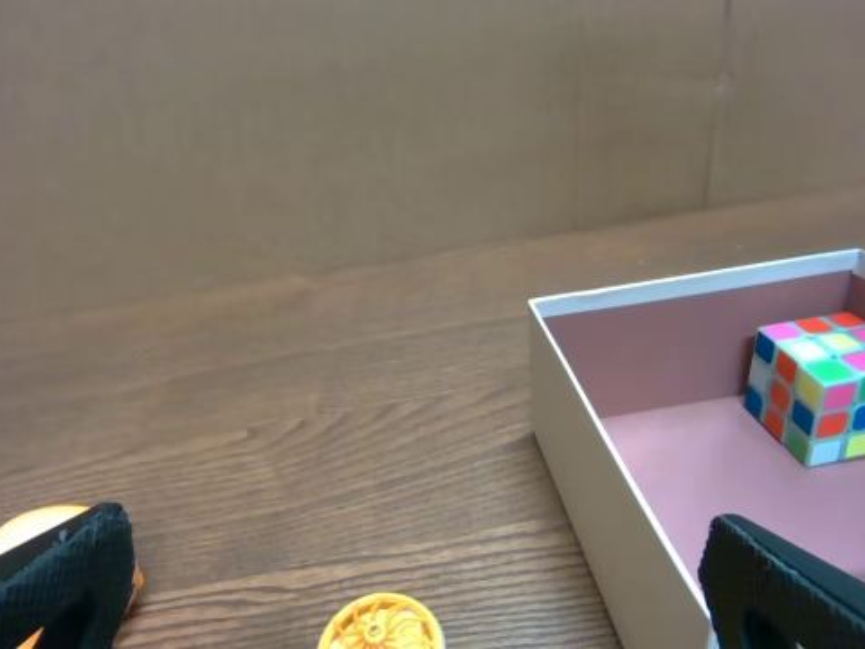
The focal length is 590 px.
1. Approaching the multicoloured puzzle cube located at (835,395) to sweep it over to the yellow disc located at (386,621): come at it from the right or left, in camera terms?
right
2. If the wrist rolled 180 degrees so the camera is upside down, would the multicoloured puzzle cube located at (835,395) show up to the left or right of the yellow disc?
left
